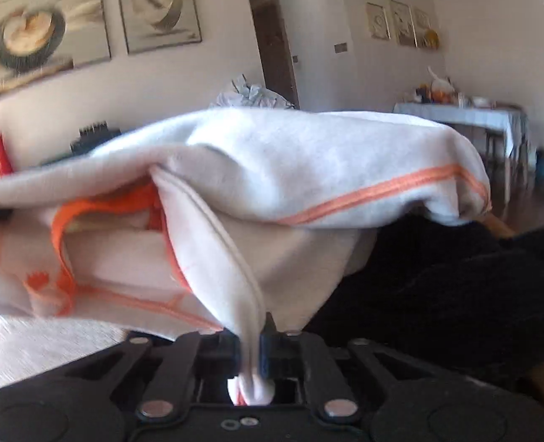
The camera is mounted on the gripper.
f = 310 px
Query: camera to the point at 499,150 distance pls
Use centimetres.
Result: Estimated at 298 centimetres.
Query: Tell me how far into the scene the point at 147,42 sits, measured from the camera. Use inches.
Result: Its depth is about 64 inches.
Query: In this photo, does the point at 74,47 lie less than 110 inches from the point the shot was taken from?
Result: Yes
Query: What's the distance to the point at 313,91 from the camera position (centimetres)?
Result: Its depth is about 314 centimetres.
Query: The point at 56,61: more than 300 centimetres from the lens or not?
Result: No
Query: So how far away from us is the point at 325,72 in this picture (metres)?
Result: Depth: 2.90 metres.
